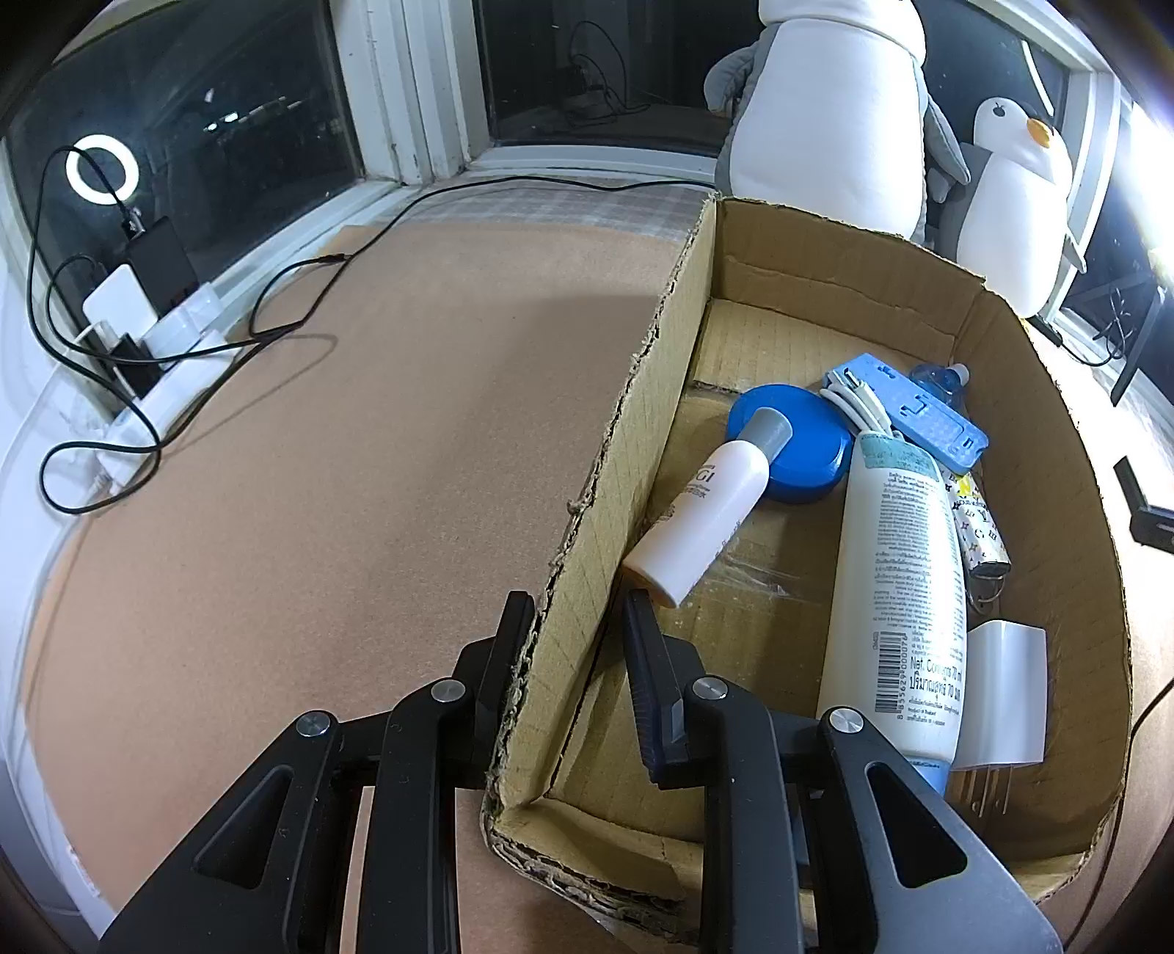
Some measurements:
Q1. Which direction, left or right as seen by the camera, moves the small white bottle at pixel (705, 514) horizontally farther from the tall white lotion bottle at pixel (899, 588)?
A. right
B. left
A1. B.

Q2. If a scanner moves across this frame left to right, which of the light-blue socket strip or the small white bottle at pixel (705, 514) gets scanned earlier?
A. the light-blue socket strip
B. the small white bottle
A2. B.

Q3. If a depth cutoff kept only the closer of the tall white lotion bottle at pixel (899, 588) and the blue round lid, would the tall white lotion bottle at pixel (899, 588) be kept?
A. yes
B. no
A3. A.

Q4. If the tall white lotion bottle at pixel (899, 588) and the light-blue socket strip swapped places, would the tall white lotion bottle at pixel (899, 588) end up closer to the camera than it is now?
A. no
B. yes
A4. A.

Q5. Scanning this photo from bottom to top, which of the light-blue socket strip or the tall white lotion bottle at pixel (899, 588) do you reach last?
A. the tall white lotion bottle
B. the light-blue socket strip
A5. B.

